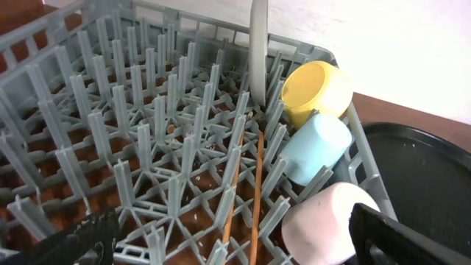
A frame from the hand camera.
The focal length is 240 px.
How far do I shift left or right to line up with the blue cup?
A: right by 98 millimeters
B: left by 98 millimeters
A
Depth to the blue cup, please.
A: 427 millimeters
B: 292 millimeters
B
